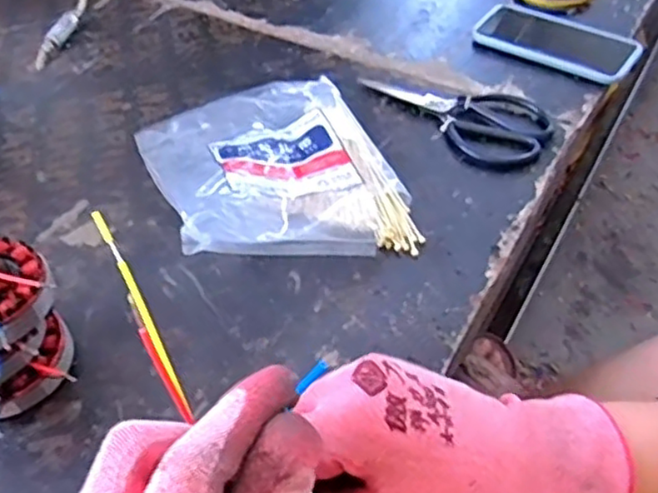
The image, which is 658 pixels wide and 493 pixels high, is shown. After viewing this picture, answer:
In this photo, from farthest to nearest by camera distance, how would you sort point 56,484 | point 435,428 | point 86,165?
point 86,165 → point 56,484 → point 435,428

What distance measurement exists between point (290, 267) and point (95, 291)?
0.159 m

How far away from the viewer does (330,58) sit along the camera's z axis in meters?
0.727

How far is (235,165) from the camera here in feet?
1.862

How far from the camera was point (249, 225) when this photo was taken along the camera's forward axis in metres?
0.497

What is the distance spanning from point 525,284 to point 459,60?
41.0 cm

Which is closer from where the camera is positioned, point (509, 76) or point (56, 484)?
point (56, 484)

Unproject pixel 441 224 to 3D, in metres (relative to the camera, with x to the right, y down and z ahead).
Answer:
(0.095, -0.019, 0.564)

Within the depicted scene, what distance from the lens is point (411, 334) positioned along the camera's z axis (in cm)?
49.5

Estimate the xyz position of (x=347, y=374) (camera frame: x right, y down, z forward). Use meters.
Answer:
(0.007, 0.051, 0.263)

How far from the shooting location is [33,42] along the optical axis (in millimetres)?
778

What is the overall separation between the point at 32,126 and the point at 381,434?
582 millimetres

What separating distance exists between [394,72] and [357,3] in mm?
160

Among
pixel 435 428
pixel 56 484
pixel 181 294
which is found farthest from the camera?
pixel 181 294

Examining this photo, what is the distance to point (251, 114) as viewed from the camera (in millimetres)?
655

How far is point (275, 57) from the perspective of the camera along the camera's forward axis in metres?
0.737

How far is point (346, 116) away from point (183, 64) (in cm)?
21.7

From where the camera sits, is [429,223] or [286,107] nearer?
[429,223]

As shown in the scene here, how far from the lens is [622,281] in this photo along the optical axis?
3.886ft

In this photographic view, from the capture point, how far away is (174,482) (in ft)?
0.601

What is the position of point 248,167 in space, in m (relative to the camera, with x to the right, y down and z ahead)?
(-0.069, -0.068, 0.569)

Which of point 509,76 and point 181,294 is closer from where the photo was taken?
point 181,294

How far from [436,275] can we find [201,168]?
22.0cm
